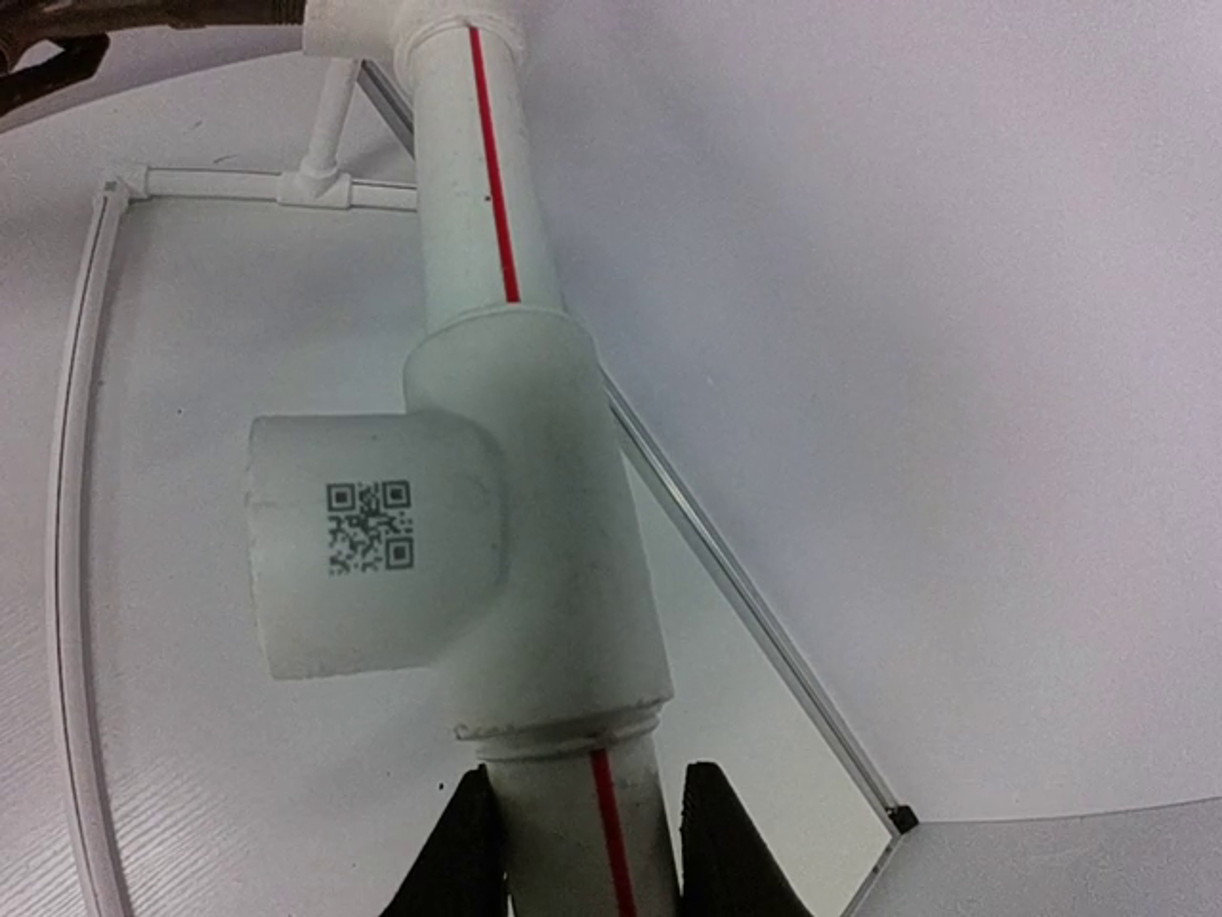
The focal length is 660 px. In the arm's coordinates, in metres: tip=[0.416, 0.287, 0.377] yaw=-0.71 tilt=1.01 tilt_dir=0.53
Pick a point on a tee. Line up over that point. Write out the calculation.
Tee: at (506, 554)
Where the gripper would land: (612, 789)
Offset right in the picture: about -0.023 m
Offset up in the picture: about 0.032 m
Picture right, in the arm's axes = (cos(yaw), sin(yaw)) = (cos(-0.71), sin(-0.71)) = (0.758, -0.652)
Picture up, in the arm's axes = (-sin(yaw), cos(yaw)) = (0.652, 0.758)
Move = offset right * picture right + offset up * picture up = -0.023 * (0.758, -0.652) + 0.032 * (0.652, 0.758) = (0.003, 0.039) m
Goal = tip + move = (0.416, 0.287) + (0.003, 0.039) = (0.419, 0.326) m
Distance to move = sqrt(0.003^2 + 0.039^2) = 0.039 m
Already lined up (within 0.02 m)? 0.039 >= 0.02, so no
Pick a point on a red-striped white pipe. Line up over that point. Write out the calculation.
Red-striped white pipe: at (501, 213)
Where the gripper would land: (612, 789)
Offset right in the picture: about -0.029 m
Offset up in the picture: about 0.094 m
Picture right, in the arm's axes = (cos(yaw), sin(yaw)) = (cos(-0.71), sin(-0.71)) = (0.758, -0.652)
Picture up, in the arm's axes = (-sin(yaw), cos(yaw)) = (0.652, 0.758)
Move = offset right * picture right + offset up * picture up = -0.029 * (0.758, -0.652) + 0.094 * (0.652, 0.758) = (0.039, 0.090) m
Goal = tip + move = (0.416, 0.287) + (0.039, 0.090) = (0.455, 0.377) m
Distance to move = sqrt(0.039^2 + 0.090^2) = 0.098 m
Already lined up (within 0.02 m)? 0.098 >= 0.02, so no
